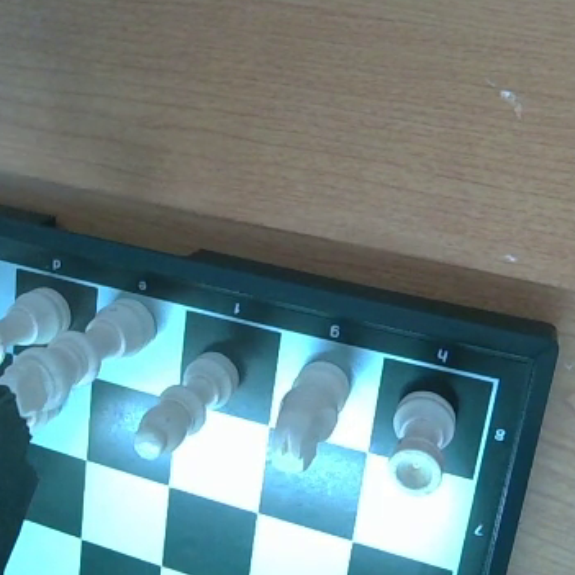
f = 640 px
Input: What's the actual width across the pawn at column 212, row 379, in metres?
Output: My estimate is 0.013 m.
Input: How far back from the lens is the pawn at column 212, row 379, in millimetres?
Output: 189 mm or so.
